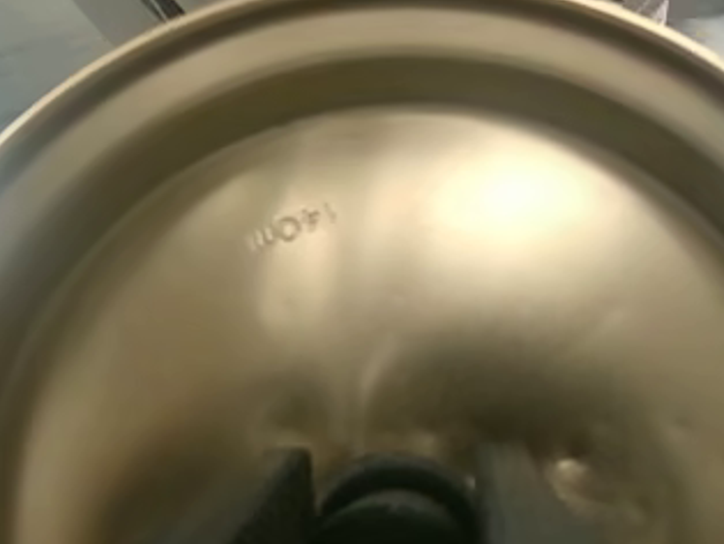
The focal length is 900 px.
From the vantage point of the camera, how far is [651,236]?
14.0 centimetres

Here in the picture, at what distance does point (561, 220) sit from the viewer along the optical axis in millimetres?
143

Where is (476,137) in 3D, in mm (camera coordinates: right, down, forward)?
(19, -22, 145)

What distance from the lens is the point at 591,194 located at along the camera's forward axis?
0.142 m

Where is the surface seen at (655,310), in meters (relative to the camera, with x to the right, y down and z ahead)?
(0.047, 0.006, 0.140)

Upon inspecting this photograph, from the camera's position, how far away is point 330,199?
14.8 cm

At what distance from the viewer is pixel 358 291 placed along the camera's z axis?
147mm

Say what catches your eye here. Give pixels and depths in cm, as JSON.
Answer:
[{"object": "gold lid", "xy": [427, 282], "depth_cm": 14.5}]

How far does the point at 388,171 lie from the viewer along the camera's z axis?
147 millimetres

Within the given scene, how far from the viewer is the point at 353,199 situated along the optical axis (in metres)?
0.148

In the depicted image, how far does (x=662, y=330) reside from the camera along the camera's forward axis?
0.140 metres
